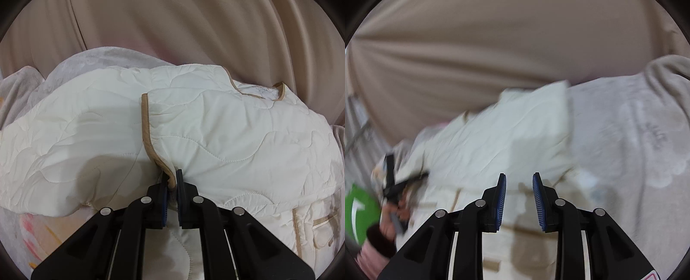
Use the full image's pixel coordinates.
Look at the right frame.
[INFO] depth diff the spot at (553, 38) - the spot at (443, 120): -0.228 m.
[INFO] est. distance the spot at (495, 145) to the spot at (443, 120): 0.320 m.
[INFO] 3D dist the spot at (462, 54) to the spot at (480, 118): 0.175 m.
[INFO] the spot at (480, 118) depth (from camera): 0.333 m.
